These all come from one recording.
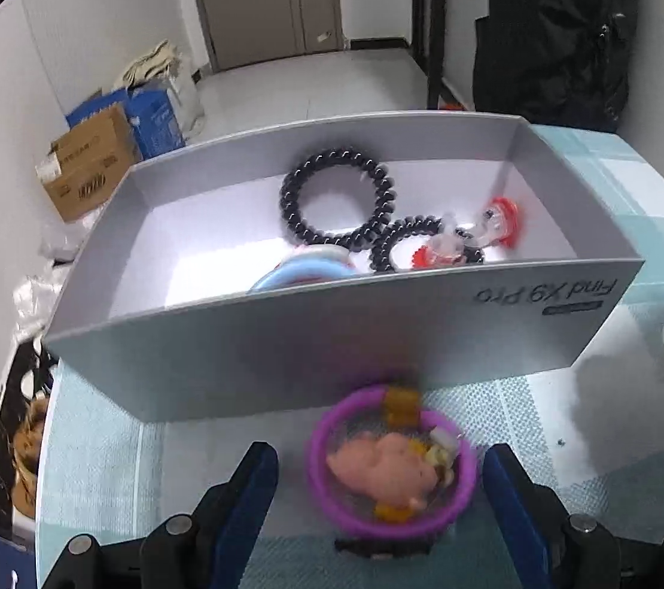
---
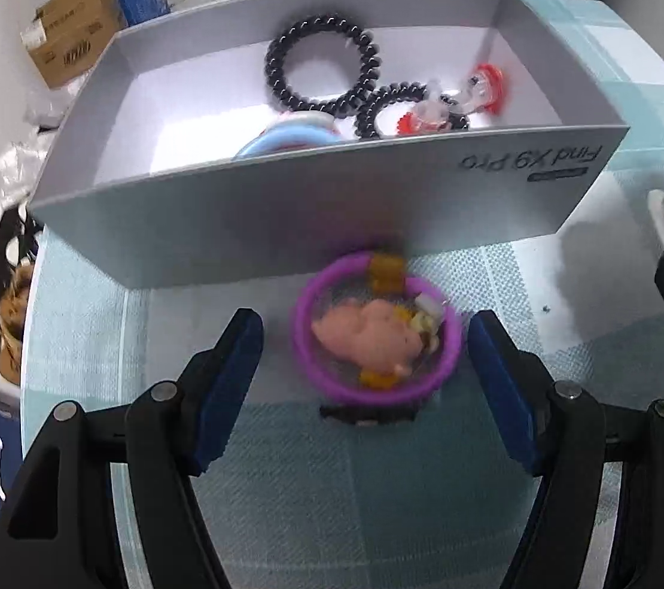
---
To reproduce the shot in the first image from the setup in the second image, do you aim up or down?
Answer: Up
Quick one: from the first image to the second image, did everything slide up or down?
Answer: Up
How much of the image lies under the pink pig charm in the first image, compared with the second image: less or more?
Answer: Less
